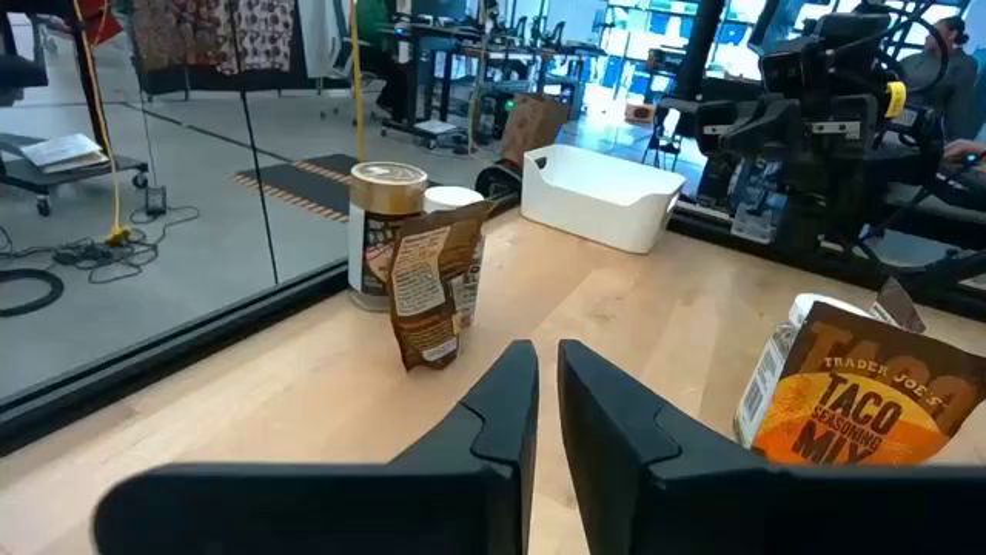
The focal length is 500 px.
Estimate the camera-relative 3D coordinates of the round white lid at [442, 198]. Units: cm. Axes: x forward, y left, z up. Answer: 36.7, 4.0, 6.2
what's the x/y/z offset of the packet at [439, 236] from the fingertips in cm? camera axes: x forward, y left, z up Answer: 21.9, 4.8, 4.9
